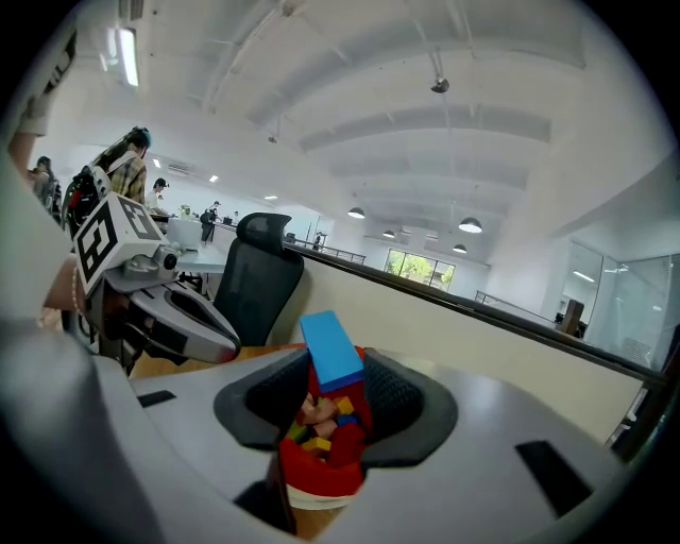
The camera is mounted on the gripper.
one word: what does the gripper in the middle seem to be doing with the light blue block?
sorting

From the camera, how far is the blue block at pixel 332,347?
0.11 m

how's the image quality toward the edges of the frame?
It's a fisheye view with strong distortion and dark, vignetted corners.

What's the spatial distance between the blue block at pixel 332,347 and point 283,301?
0.53 m

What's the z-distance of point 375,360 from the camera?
0.09 m

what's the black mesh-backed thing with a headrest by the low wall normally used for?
sitting at a desk

